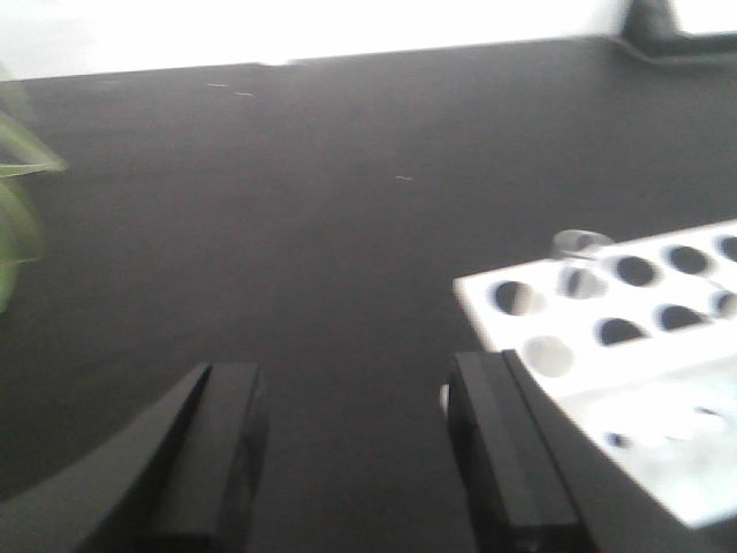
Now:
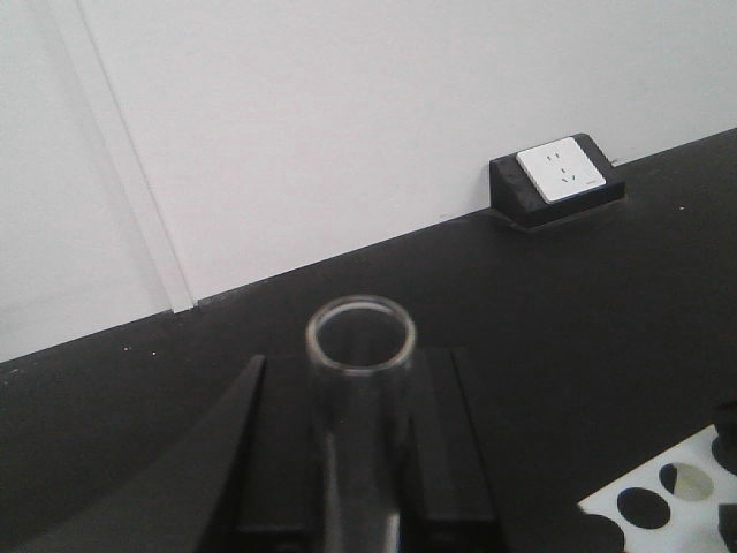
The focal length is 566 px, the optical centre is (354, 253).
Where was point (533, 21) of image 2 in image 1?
out of view
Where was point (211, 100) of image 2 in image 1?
out of view
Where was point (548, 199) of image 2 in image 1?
[683, 30]
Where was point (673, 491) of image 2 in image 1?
out of view
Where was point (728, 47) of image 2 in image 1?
out of view
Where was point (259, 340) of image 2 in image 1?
[348, 104]
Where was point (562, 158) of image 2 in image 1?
out of view
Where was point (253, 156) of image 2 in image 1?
out of view
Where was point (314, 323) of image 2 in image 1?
moved
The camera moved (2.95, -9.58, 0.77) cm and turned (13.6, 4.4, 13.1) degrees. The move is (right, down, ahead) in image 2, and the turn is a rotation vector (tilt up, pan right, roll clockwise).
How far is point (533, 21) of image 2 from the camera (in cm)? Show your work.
Match in image 1: out of view, so can't triangulate
Estimated depth ≈ 69.8 cm
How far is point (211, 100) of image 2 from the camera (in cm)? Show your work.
Match in image 1: out of view, so can't triangulate
Estimated depth ≈ 61.3 cm
